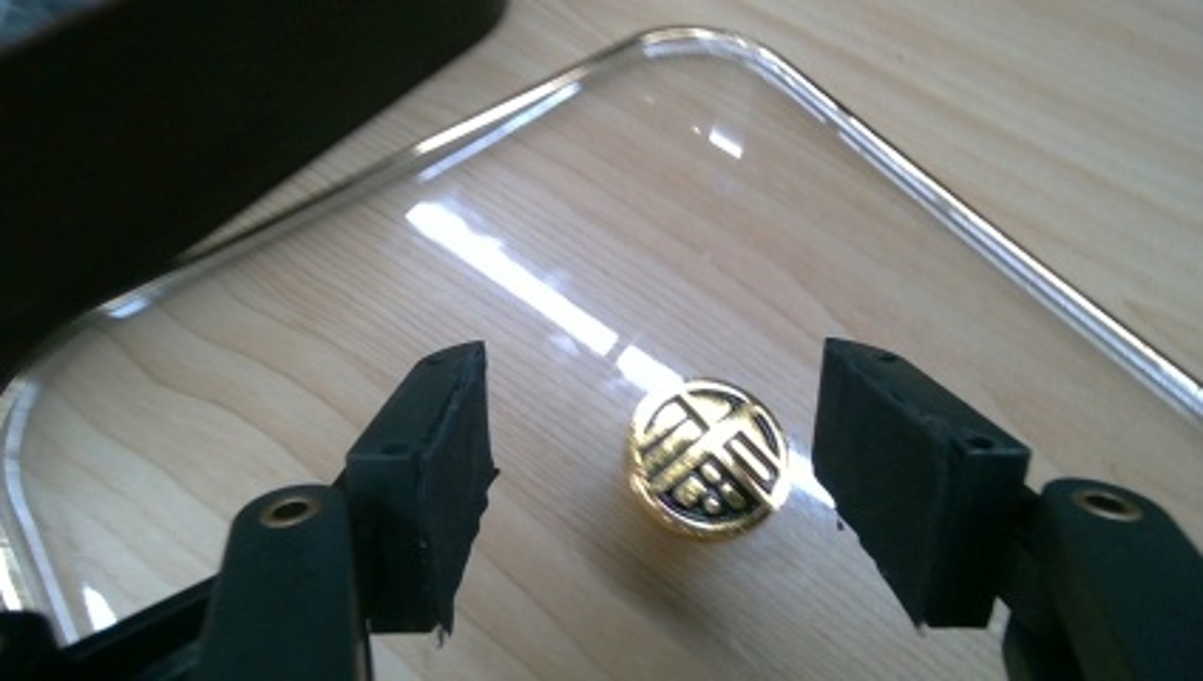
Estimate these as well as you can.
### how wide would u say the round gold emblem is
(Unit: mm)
Best guess: 38 millimeters.

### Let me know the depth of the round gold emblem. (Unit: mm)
Depth: 148 millimeters.

